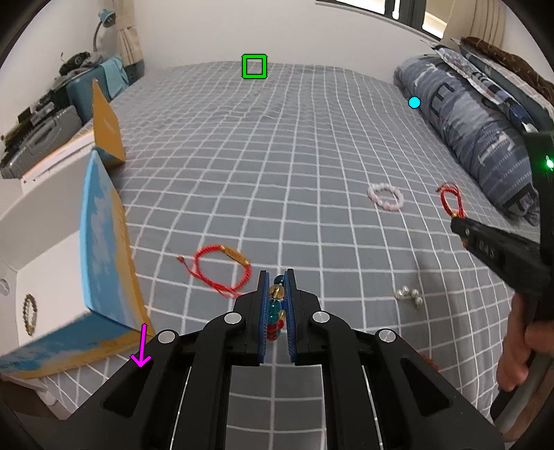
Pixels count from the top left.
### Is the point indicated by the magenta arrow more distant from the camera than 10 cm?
Nope

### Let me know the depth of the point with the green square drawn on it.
78.7 cm

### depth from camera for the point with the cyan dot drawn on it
69.9 cm

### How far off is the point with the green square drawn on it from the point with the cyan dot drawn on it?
76.6 cm

